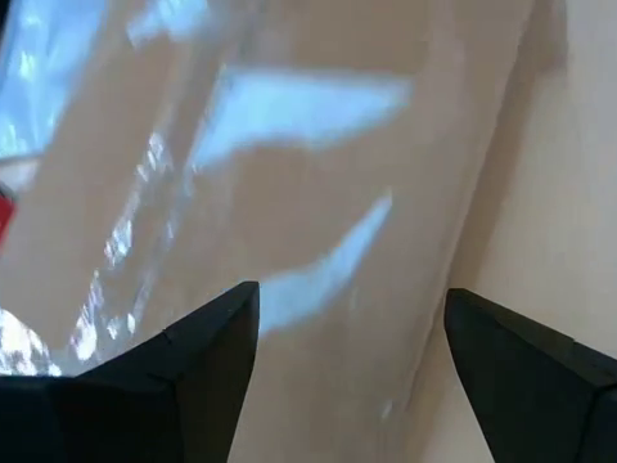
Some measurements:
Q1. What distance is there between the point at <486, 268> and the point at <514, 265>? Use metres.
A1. 0.013 m

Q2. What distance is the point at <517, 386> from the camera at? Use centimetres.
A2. 7.4 cm

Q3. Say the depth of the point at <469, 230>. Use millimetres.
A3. 211 mm

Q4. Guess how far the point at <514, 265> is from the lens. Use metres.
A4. 0.198 m

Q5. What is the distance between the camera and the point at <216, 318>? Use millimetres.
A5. 83 mm

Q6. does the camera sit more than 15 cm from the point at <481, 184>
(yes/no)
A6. yes

